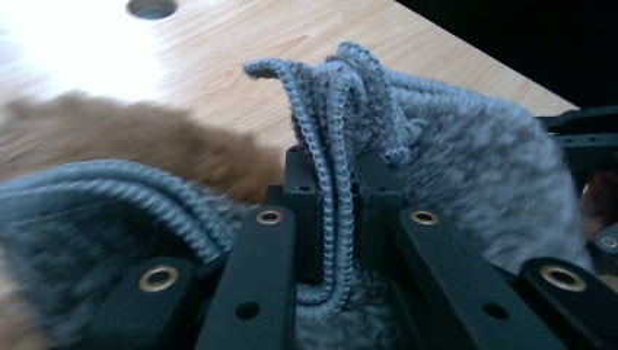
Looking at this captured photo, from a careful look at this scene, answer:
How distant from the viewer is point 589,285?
5.8 centimetres

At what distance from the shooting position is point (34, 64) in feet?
0.875

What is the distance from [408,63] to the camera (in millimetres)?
334

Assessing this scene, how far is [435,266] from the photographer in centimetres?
6.0

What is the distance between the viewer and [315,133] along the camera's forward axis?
91mm

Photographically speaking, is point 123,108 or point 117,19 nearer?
point 123,108

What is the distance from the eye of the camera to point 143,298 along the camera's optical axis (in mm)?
56

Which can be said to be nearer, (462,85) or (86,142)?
(86,142)

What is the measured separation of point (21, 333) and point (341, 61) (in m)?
0.210

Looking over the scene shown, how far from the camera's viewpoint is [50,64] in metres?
0.269

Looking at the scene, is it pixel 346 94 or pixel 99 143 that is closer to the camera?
pixel 346 94

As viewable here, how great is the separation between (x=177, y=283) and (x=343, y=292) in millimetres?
48

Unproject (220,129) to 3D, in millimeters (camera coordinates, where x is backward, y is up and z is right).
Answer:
(-254, 37, -71)

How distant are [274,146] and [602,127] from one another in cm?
21.1

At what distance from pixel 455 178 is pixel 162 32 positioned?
0.311 metres

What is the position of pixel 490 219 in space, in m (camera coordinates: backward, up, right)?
(-0.126, -0.018, 0.072)

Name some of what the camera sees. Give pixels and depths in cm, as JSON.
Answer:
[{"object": "grey knit hat", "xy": [343, 131], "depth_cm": 9.0}]

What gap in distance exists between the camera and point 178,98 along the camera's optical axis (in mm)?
266
